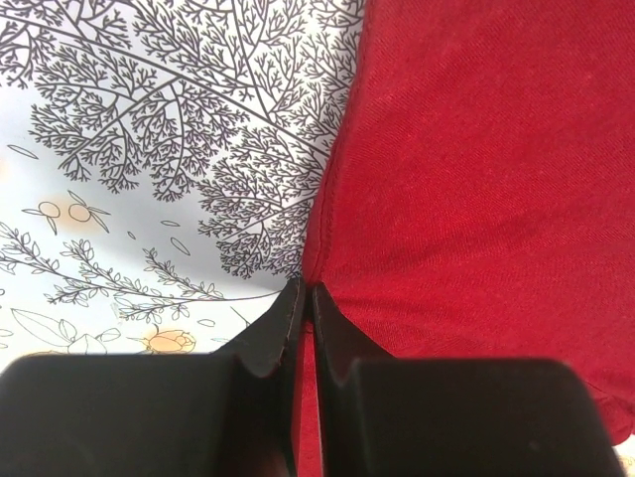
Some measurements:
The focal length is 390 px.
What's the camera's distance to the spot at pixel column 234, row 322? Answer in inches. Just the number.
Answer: 6.3
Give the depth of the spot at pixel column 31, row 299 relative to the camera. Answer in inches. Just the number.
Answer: 5.7
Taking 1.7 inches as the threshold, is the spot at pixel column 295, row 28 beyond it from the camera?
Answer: yes
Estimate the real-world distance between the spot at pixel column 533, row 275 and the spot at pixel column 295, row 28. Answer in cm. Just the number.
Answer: 13.0
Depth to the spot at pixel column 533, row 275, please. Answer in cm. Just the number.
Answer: 15.7
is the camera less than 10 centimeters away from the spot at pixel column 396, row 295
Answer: no
